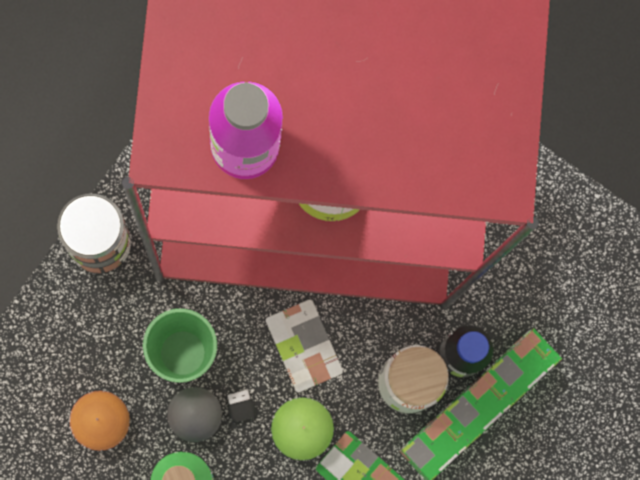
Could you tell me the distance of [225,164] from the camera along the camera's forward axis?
1270 mm

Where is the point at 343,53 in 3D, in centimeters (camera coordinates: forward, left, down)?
(132.2, -1.8, -14.2)

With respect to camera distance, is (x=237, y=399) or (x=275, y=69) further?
(x=237, y=399)

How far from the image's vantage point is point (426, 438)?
1.81 m

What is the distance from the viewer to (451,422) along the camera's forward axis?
1810 millimetres

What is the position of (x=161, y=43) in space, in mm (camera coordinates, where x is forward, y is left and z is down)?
(1316, 120, -149)

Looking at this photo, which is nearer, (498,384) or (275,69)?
(275,69)

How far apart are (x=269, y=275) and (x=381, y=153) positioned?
0.55 meters

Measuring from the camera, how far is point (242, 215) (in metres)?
1.58

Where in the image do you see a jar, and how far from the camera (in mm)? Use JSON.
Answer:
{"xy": [413, 379], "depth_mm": 1743}

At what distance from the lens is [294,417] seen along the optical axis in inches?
70.21

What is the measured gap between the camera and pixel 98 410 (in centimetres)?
177.7

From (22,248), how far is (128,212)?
87.5 cm

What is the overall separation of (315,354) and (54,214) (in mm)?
966

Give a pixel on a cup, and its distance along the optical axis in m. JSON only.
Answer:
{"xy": [179, 345], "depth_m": 1.842}

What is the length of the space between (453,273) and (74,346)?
16.22 inches

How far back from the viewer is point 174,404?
179.1 centimetres

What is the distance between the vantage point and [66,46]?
275.0 centimetres

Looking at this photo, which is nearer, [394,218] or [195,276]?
[394,218]
